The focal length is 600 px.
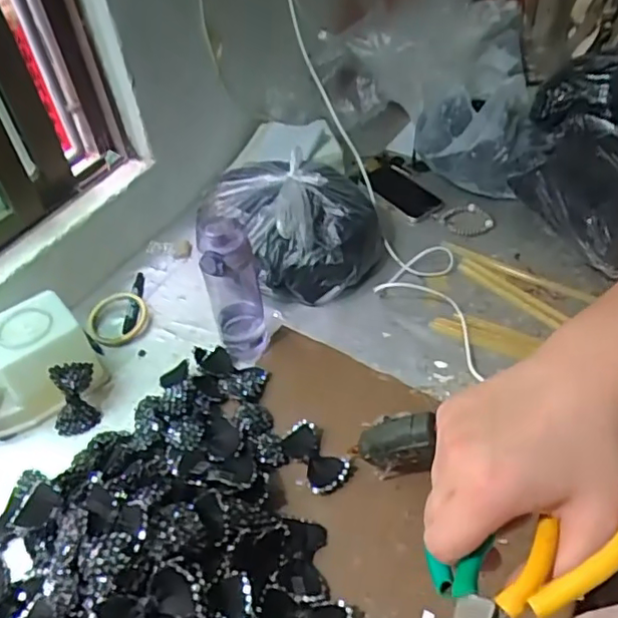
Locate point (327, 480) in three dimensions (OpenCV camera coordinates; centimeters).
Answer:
(2.2, 20.4, 71.8)

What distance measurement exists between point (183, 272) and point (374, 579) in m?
0.58

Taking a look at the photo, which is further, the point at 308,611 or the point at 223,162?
the point at 223,162

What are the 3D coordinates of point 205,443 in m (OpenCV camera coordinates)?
(-0.125, 0.163, 0.723)

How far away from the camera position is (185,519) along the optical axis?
573 millimetres

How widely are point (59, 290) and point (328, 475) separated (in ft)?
1.64

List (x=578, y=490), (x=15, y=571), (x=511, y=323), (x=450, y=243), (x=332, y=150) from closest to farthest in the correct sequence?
(x=578, y=490) → (x=15, y=571) → (x=511, y=323) → (x=450, y=243) → (x=332, y=150)

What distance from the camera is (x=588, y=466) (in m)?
0.27

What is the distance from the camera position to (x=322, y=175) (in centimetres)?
93.8

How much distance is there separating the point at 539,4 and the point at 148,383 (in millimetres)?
1089

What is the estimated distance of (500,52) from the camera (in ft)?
3.99

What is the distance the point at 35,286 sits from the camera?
34.36 inches

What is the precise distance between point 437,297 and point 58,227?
586mm

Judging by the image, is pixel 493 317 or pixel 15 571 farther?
pixel 493 317

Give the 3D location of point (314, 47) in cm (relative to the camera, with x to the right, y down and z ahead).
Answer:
(1.0, -46.8, 107.6)

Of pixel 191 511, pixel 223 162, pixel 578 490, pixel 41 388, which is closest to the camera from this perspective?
pixel 578 490

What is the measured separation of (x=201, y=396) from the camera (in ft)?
2.58

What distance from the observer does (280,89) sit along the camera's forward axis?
1.15 metres

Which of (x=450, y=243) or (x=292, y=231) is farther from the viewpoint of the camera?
(x=450, y=243)

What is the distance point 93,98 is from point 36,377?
0.48 meters

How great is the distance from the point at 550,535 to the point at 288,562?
42.7 cm

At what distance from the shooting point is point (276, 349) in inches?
33.60

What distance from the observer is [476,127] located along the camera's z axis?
3.283ft
